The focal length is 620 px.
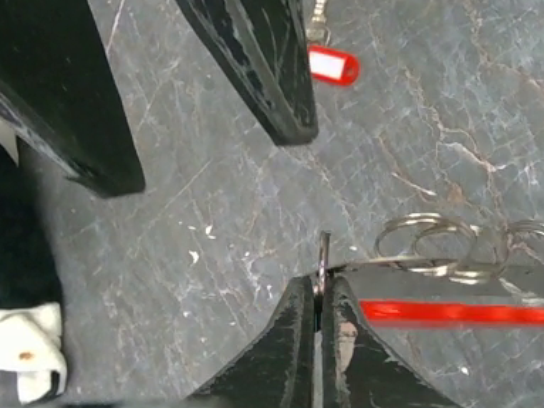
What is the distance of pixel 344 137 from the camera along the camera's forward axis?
41.9 cm

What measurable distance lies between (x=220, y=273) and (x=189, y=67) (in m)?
0.170

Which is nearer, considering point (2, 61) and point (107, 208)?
point (2, 61)

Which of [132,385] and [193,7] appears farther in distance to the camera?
[132,385]

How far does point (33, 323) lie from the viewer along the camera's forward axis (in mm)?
548

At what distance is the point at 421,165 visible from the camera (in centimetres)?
38.5

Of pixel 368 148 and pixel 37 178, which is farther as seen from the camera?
pixel 37 178

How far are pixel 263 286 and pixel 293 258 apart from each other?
0.109 ft

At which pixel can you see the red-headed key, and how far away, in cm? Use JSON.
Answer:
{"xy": [331, 64], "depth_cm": 42.7}

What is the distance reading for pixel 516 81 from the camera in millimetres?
354

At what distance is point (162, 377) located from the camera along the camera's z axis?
1.639ft

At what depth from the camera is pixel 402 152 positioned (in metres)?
0.393

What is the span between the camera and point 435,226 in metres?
0.375

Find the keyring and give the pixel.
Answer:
(455, 313)

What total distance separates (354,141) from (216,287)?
15.6 centimetres

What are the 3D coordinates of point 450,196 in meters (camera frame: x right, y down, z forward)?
(0.111, -0.004, 0.372)

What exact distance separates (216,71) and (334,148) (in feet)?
0.422

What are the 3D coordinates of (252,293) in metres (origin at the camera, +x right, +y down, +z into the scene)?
(-0.013, 0.066, 0.454)

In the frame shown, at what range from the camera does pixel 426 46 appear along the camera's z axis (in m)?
0.389
